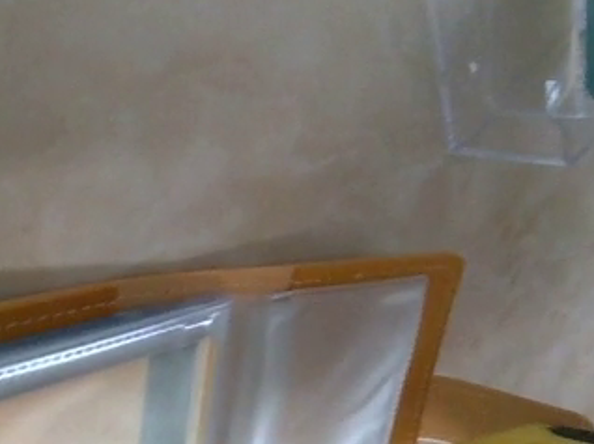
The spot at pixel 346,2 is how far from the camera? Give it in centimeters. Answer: Around 15.9 centimeters.
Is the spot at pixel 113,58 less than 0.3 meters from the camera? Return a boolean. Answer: True
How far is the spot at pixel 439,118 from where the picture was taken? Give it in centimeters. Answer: I'd estimate 19.7 centimeters.
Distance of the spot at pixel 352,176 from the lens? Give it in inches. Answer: Estimated at 6.9 inches.
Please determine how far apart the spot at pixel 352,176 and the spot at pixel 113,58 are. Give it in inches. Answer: approx 2.9 inches
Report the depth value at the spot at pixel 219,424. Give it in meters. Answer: Approximately 0.152 meters.
